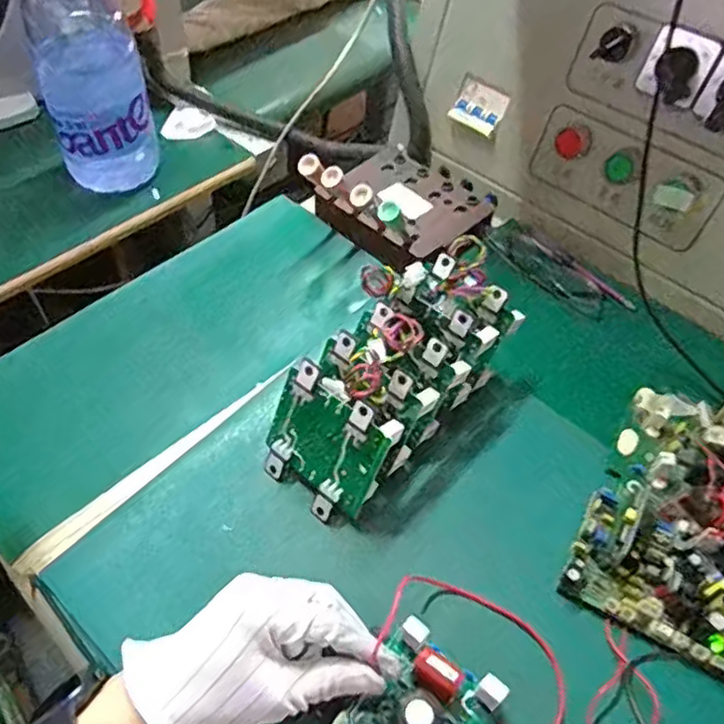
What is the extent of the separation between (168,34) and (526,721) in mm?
880

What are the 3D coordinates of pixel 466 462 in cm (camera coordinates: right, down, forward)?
(7.7, 7.7, 49.4)

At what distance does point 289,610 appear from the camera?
1.135 feet

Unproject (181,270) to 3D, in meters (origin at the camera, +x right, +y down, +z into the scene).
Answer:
(-0.171, -0.085, 0.599)

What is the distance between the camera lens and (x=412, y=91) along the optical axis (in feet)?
2.287

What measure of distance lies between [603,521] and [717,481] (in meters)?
0.085

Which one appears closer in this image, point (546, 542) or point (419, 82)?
point (546, 542)

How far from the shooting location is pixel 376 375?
430 mm

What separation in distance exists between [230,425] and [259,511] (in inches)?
3.03

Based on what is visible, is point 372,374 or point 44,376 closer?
point 372,374

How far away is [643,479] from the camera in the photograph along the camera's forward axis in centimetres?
48.1

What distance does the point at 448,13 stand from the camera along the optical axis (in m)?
0.640

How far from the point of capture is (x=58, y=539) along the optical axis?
1.424ft

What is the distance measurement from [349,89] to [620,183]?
1.724ft

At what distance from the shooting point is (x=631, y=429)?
20.10 inches

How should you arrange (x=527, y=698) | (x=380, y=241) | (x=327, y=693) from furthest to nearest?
(x=380, y=241) → (x=527, y=698) → (x=327, y=693)

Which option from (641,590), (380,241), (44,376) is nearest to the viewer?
(641,590)

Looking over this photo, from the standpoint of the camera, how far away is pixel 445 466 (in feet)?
1.604

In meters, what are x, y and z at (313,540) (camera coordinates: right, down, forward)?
(-0.035, 0.126, 0.443)

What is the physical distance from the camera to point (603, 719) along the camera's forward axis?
38.7 cm

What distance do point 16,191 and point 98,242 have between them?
0.525ft

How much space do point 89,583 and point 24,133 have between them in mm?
598

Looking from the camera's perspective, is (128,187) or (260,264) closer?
(260,264)
